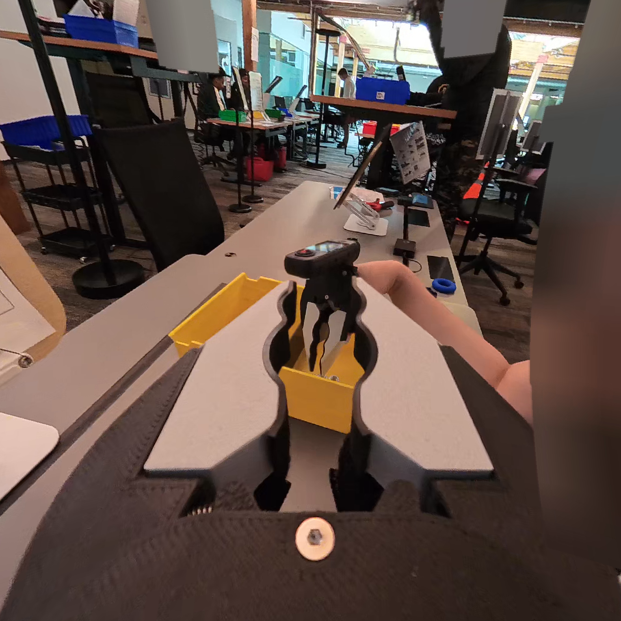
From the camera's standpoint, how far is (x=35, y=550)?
55 millimetres

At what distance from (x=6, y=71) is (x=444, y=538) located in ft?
19.38

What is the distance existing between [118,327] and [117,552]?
2.116 feet

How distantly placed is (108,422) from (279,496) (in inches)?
9.85

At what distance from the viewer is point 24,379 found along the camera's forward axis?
0.50 meters

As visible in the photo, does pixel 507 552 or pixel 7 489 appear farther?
pixel 7 489

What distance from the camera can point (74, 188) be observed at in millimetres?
2201

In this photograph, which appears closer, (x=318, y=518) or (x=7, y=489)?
(x=318, y=518)

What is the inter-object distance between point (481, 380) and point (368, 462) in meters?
0.04

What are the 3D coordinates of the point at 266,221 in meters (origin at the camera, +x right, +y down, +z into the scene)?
(-0.167, -0.345, 1.278)

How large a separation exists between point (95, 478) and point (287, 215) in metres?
1.36

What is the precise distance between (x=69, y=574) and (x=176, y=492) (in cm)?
1.7

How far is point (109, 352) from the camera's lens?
1.839 ft

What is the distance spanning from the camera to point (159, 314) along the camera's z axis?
2.169 feet

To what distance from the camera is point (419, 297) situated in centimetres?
46.2

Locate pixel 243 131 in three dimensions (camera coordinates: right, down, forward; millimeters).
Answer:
(-846, -2296, 4250)

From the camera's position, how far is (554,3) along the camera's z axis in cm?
442.1

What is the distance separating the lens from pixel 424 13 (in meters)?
1.54

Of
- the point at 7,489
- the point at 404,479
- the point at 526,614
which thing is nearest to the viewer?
the point at 526,614

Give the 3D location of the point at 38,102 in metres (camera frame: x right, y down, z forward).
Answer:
(-3.405, -2.612, 4.292)

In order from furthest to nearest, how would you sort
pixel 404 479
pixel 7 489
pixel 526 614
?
pixel 7 489 → pixel 404 479 → pixel 526 614

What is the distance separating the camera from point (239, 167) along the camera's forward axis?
12.817ft

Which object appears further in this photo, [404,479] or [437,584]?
[404,479]
